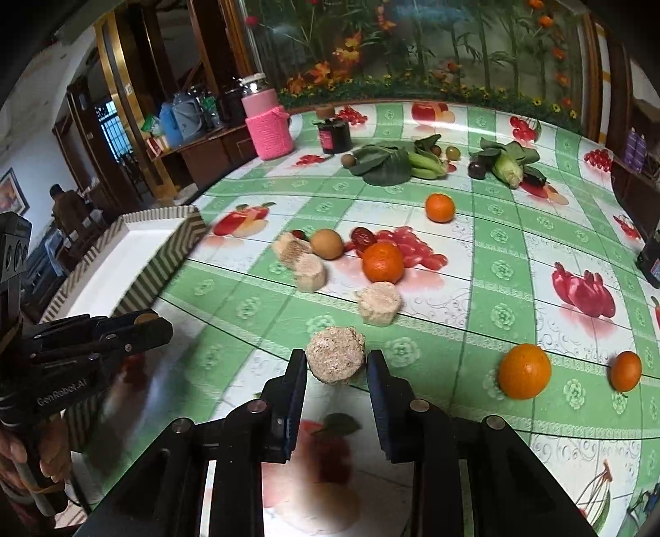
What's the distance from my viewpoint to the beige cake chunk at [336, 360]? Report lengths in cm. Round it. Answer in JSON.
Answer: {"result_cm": 11}
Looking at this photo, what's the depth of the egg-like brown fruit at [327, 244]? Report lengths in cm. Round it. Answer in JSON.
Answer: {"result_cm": 21}
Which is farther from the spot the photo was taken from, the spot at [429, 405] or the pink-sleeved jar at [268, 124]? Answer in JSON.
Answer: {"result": "pink-sleeved jar at [268, 124]"}
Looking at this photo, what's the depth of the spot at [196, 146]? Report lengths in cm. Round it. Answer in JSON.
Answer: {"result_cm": 121}
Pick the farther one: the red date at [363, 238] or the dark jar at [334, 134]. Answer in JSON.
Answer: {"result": "dark jar"}
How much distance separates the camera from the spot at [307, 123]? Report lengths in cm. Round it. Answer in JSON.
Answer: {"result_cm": 52}
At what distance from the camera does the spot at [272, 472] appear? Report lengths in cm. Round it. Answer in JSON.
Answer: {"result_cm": 12}
